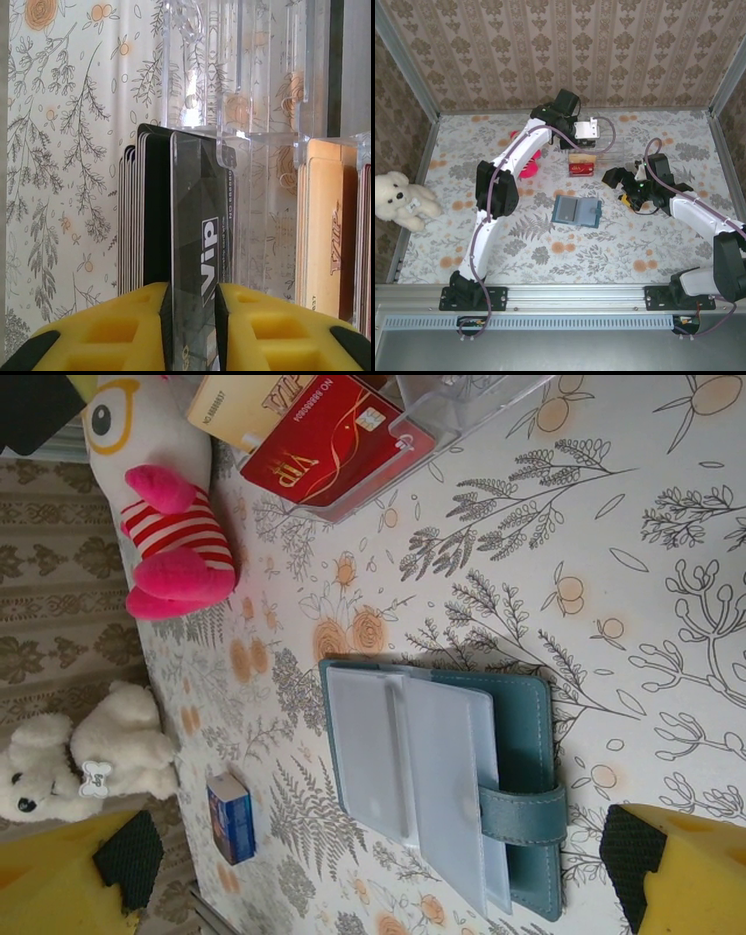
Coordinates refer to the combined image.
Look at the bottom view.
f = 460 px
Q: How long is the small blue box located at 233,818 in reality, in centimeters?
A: About 9.0 cm.
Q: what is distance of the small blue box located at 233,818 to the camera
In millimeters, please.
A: About 437 mm.
